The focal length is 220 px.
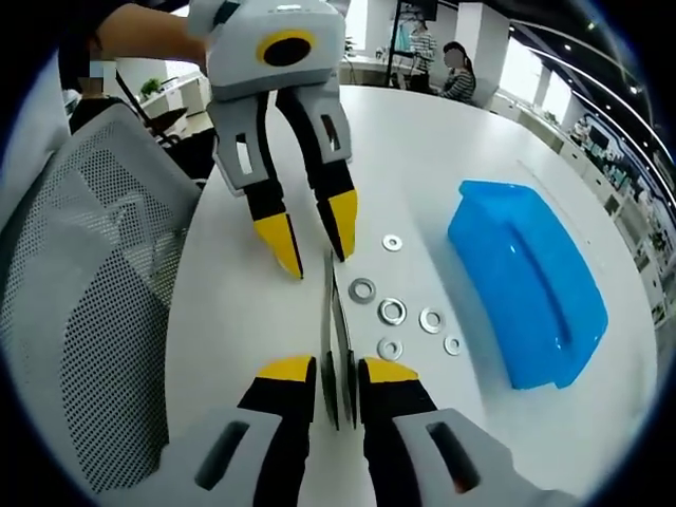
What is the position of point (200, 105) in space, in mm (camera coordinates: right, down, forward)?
(-2411, -2655, 2621)

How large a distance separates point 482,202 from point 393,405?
143 millimetres

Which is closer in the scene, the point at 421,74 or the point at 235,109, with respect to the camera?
the point at 235,109

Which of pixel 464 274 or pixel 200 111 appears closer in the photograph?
pixel 464 274

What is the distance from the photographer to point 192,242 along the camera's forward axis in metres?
0.17

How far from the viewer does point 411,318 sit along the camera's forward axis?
14.1cm

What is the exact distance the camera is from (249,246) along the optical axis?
0.17m

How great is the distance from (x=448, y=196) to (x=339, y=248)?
15.0 centimetres

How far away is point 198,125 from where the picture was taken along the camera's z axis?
2.32 meters

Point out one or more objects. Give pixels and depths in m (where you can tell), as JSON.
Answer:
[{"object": "grey mesh chair", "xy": [86, 297]}, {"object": "blue container", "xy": [528, 279], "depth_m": 0.101}, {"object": "person", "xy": [459, 63]}]

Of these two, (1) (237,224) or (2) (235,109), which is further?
(1) (237,224)

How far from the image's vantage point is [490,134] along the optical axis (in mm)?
406

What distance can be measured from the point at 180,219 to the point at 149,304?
10.0cm

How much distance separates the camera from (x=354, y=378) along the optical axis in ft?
0.38

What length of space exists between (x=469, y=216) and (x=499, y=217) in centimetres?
7.9

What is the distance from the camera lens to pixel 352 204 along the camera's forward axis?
5.77 inches

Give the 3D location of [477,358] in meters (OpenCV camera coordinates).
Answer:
(0.097, 0.070, 0.122)

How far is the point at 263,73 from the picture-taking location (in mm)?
83
